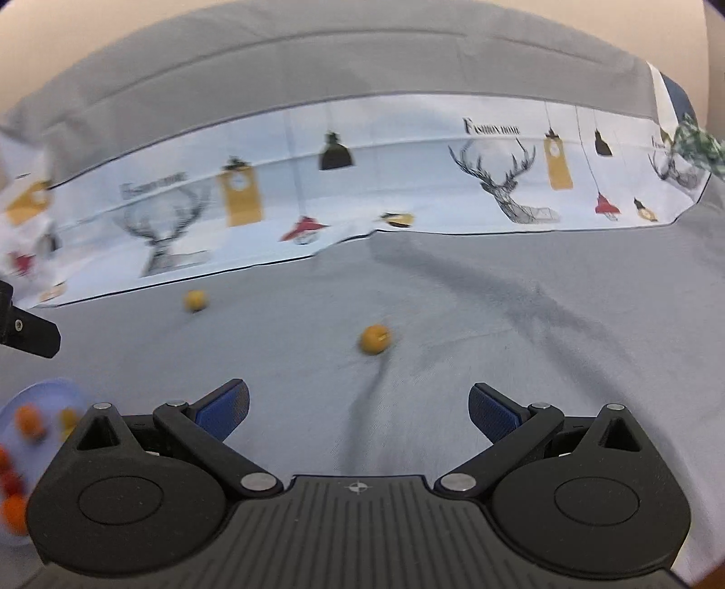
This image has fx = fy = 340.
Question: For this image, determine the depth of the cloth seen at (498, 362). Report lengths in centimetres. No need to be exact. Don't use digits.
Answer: Twenty-eight centimetres

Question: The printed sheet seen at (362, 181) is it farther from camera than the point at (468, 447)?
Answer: Yes

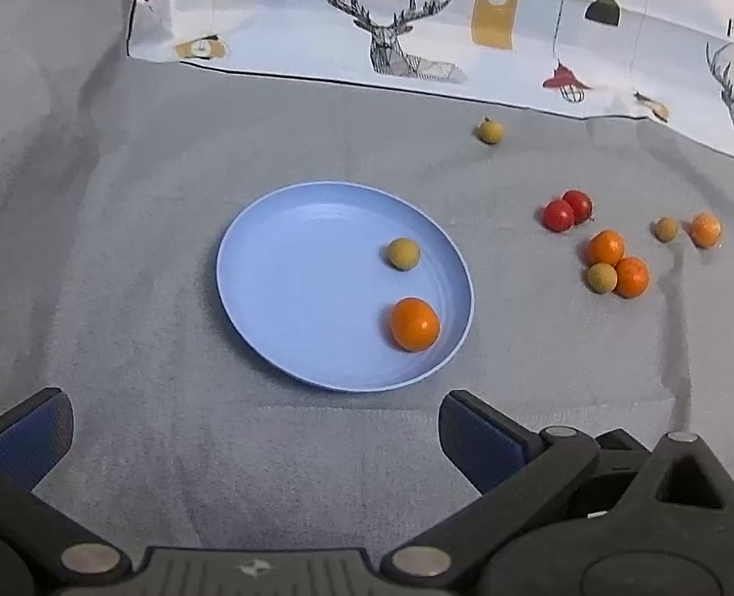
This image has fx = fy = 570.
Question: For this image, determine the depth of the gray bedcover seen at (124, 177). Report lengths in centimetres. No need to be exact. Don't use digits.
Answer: Forty-six centimetres

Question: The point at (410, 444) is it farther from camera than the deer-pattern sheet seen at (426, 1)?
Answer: No

